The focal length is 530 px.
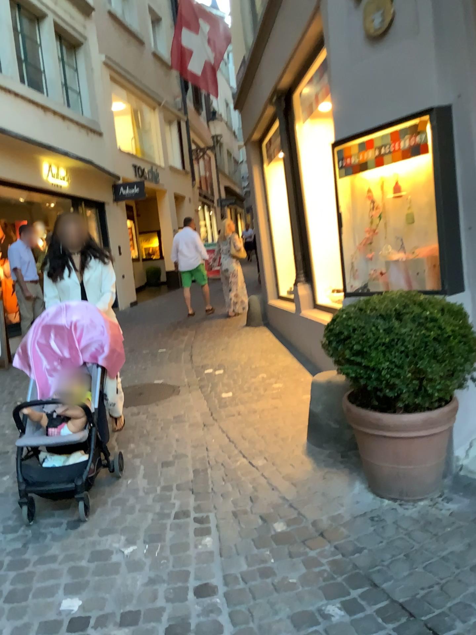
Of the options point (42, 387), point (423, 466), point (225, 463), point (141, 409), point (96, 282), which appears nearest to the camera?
point (423, 466)

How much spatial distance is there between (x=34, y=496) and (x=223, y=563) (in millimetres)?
1189

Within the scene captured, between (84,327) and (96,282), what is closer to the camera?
(84,327)

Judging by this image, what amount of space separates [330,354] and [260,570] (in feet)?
3.46

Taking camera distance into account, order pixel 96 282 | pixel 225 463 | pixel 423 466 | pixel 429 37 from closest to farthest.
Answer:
pixel 423 466 < pixel 429 37 < pixel 225 463 < pixel 96 282

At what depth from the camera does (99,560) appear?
234 cm

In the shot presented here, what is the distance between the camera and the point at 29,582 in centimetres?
221

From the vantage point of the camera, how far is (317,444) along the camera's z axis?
332cm

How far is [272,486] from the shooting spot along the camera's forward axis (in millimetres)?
2906

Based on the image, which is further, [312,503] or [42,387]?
[42,387]

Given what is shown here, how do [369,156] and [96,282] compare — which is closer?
[369,156]

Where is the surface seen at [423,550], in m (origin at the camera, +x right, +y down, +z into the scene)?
(0.78, 1.00, 2.19)

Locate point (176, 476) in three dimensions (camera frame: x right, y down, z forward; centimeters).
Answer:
(-36, 99, 315)

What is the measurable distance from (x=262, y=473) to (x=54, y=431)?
120 centimetres

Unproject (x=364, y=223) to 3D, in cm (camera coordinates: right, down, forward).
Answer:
(81, -56, 336)

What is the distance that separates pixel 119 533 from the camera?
2549 mm

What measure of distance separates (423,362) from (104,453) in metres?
1.79

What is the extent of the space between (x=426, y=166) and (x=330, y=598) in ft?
7.11

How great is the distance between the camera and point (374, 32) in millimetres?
2955

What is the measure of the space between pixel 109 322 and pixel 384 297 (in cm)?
166

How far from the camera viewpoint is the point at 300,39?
419 cm

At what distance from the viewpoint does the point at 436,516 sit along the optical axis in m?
2.43

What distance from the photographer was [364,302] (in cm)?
271
